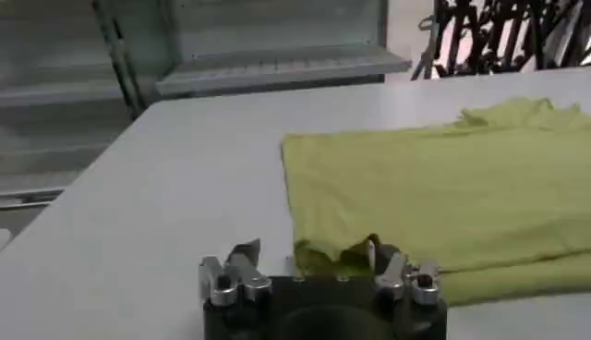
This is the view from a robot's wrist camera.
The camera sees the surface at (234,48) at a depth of 133.6 centimeters.
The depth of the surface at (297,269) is 24.4 centimeters.
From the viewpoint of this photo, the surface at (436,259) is 23.8 centimeters away.
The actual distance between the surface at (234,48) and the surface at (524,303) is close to 136.8 centimeters.
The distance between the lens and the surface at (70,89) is 107.4 centimeters.
